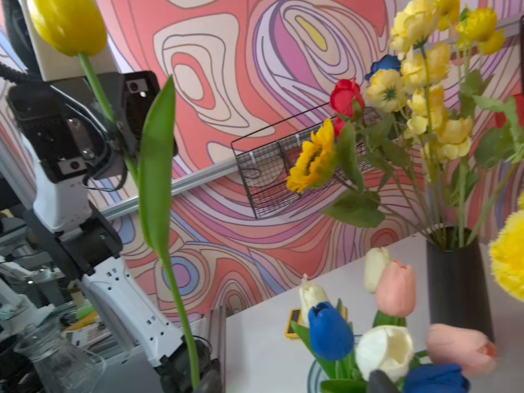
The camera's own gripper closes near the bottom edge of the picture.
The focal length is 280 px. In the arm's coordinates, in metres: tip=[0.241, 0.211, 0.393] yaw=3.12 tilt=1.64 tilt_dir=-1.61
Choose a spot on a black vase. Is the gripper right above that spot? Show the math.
Black vase: pixel (457, 283)
Spot straight below the gripper: below the image
Gap right in the image ≈ 0.203 m
Gap up in the image ≈ 0.307 m
Image right, in the arm's axes = (cos(yaw), sin(yaw)) = (cos(3.12), sin(3.12)) = (-1.000, 0.022)
Image up, in the arm's axes = (-sin(yaw), cos(yaw)) = (-0.022, -1.000)
Move = gap right × image right + gap up × image up = 0.203 × (-1.000, 0.022) + 0.307 × (-0.022, -1.000) = (-0.210, -0.303) m
New position = tip + move = (0.241, 0.211) + (-0.210, -0.303) = (0.031, -0.092) m
Length of the move = √((-0.210)² + (-0.303)²) = 0.369 m
Lined up (within 0.02 m)? 0.369 ≥ 0.02, so no
